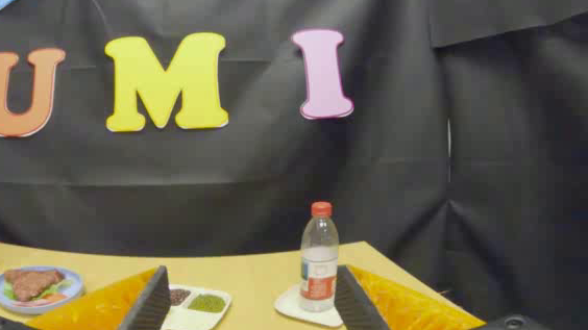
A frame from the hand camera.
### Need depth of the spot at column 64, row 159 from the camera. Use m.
0.812 meters.

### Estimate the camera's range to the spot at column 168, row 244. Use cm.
91.4 centimeters.

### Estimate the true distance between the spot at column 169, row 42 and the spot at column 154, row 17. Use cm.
10.8 centimeters.

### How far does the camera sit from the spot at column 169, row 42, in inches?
34.3 inches.

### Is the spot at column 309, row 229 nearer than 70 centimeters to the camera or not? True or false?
True.

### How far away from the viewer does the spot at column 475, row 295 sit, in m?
0.859 meters.

